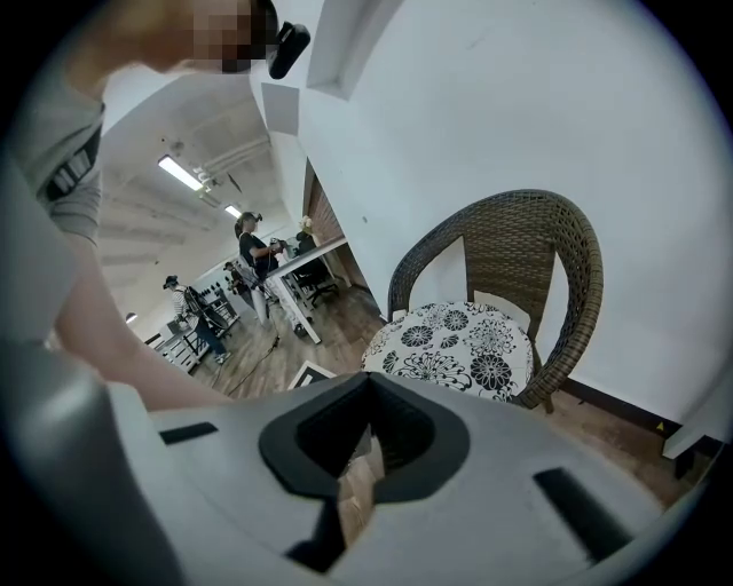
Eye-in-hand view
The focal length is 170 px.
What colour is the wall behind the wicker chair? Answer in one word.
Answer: White
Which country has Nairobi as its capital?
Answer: Nairobi is the capital of Kenya.
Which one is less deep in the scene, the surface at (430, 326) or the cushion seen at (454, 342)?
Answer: The cushion seen at (454, 342).
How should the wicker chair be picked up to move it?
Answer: Lift it by its sturdy woven frame.
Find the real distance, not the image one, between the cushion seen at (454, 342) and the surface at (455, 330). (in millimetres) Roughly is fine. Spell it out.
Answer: Fifty-six millimetres.
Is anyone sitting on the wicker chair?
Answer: No, it's empty.
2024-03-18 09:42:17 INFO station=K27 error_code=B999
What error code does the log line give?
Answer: The error code is B999.
